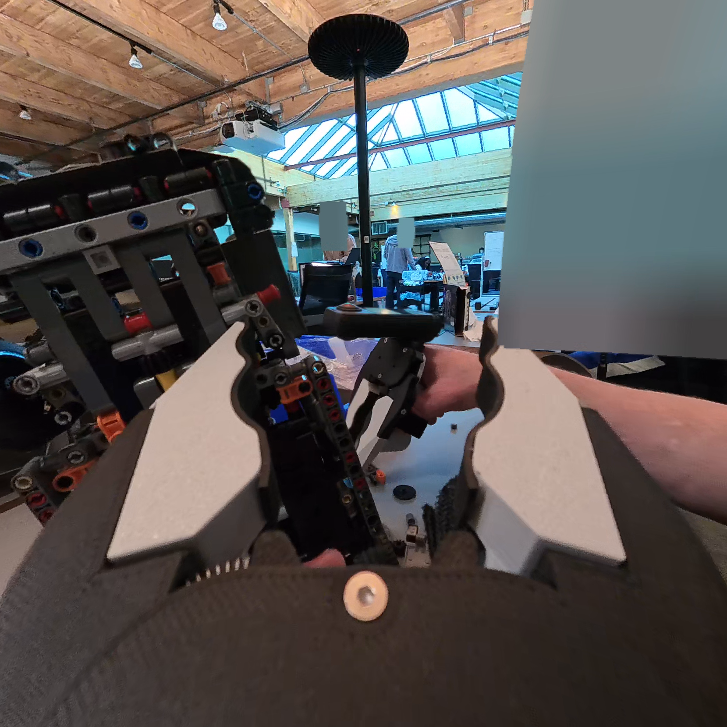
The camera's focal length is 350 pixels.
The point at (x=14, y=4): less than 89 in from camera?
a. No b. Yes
a. No
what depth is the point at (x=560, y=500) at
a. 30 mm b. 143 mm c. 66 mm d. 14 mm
c. 66 mm
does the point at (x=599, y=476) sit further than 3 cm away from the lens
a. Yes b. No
a. Yes
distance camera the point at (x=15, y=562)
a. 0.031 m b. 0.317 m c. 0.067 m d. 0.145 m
b. 0.317 m
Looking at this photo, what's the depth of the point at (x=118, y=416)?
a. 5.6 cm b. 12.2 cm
b. 12.2 cm
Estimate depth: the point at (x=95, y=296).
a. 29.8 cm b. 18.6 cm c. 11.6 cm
c. 11.6 cm
